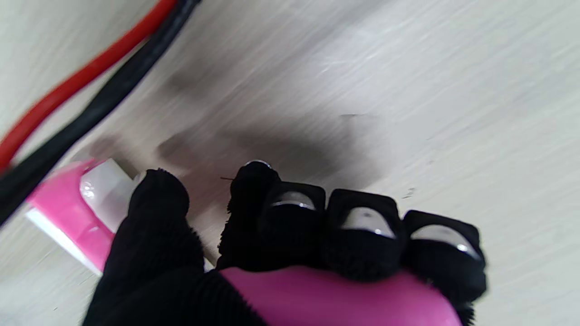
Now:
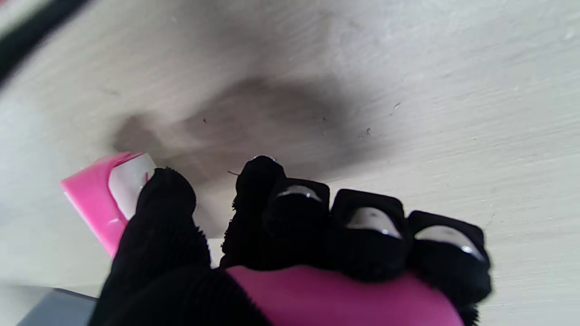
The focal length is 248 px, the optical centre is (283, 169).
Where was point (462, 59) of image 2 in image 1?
[475, 112]
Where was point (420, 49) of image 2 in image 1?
[435, 116]
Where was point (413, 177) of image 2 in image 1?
[467, 216]
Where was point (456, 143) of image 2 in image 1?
[497, 177]
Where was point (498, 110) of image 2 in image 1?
[524, 139]
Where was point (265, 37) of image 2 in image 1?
[301, 147]
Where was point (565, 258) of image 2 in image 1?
out of view
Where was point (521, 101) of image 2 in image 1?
[542, 126]
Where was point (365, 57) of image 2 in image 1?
[390, 136]
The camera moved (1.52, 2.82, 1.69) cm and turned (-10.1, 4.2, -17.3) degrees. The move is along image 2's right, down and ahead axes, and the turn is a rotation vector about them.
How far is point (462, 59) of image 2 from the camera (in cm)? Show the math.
Same point in image 1: (475, 112)
Lens distortion: small
Without the rotation = (475, 112) rotated by (10.1, -4.2, 17.3) degrees = (468, 126)
Shift in y = 126 - 59 = 67 px
Pixels from centre = 126 - 169 = -43 px
Depth = (focal length · move down - pixels from centre · move ahead) / shift = (248 · 2.82 - (-43) · 1.69) / 67 = (699.36 - (-72.67)) / 67 = 772.03 / 67 = 11.5 cm
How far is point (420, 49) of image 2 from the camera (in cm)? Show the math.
Same point in image 1: (435, 116)
Lens distortion: small
Without the rotation = (435, 116) rotated by (10.1, -4.2, 17.3) degrees = (431, 118)
Shift in y = 118 - 49 = 69 px
Pixels from centre = 118 - 169 = -51 px
Depth = (focal length · move down - pixels from centre · move ahead) / shift = (248 · 2.82 - (-51) · 1.69) / 69 = (699.36 - (-86.19)) / 69 = 785.55 / 69 = 11.4 cm
